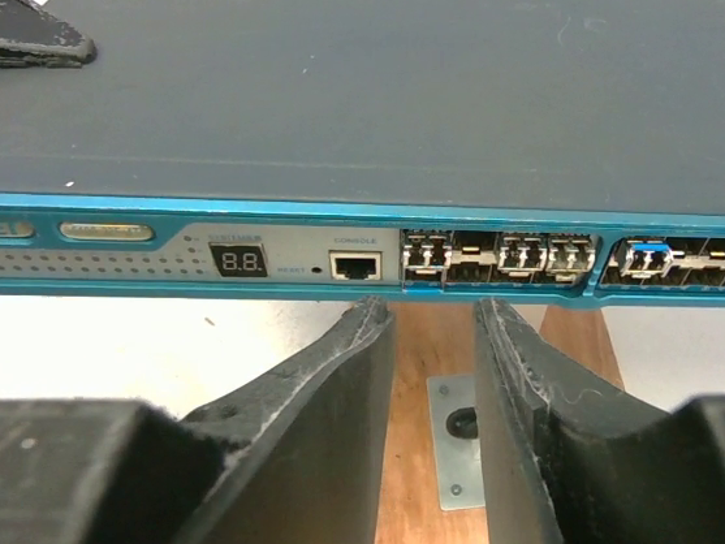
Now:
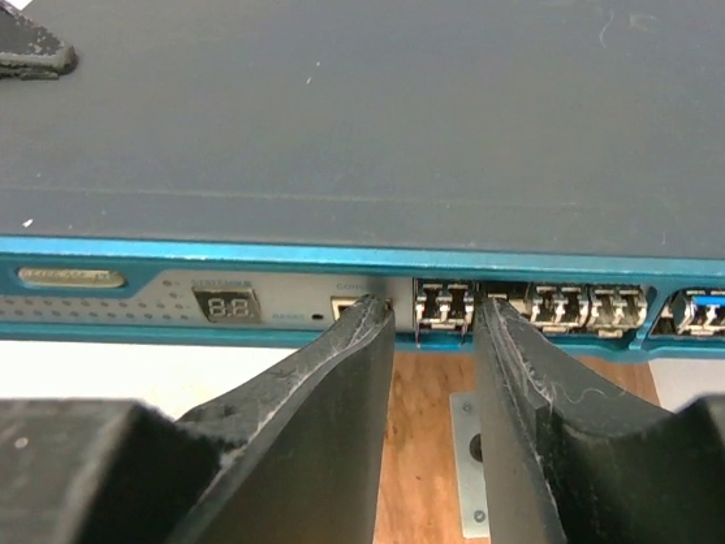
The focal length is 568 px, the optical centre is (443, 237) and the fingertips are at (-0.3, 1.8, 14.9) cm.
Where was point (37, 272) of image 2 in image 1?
[77, 226]
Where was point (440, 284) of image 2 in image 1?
[423, 235]
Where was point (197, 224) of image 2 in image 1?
[215, 185]
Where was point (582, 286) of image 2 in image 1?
[541, 236]
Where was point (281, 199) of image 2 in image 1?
[287, 166]
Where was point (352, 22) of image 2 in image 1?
[341, 21]
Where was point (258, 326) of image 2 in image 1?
[264, 279]
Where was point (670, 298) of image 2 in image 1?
[615, 247]
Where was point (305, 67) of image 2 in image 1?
[301, 58]
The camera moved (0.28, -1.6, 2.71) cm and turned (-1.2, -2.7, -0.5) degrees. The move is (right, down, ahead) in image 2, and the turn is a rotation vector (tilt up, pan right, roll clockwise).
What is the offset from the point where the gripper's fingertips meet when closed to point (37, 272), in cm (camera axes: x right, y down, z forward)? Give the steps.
Match in image 1: (77, 226)
Lens distortion: small
With the camera's turn undone = (77, 226) rotated by (1.2, 2.7, 0.5) degrees = (114, 212)
Shift in x = 114 - 37 = 77 px
Pixels from centre = 114 - 443 = -329 px
Depth = (focal length * move right - pixels from centre * move ahead) / shift = (568 * 0.28 - (-329) * 2.71) / 77 = (159.04 - (-891.59)) / 77 = 1050.63 / 77 = 13.6 cm
Right of the camera ~ -9.9 cm
Down from the camera ~ 0.9 cm
Offset = (right, down, depth) - fingertips = (-9.9, 0.9, 13.6) - (-0.3, 1.8, 14.9) = (-9.6, -0.9, -1.3) cm
Is that point where the fingertips would close? no
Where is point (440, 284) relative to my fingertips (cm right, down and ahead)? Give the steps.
Match in image 1: (423, 235)
Lens distortion: small
With the camera's turn undone = (423, 235) rotated by (1.2, 2.7, 0.5) degrees = (450, 223)
Shift in y = 223 - 284 = -61 px
Pixels from centre = 223 - 237 = -14 px
Depth = (focal length * move down - pixels from centre * move ahead) / shift = (568 * (-1.6) - (-14) * 2.71) / (-61) = (-908.8 - (-37.94)) / (-61) = -870.86 / (-61) = 14.3 cm
Right of the camera = (x - centre x) * depth / focal length = (440 - 443) * 14.3 / 568 = -0.1 cm
Down from the camera = (y - centre y) * depth / focal length = (284 - 237) * 14.3 / 568 = 1.2 cm
Offset = (right, down, depth) - fingertips = (-0.1, 1.2, 14.3) - (-0.3, 1.8, 14.9) = (0.2, -0.6, -0.6) cm
Is that point where the fingertips would close? yes
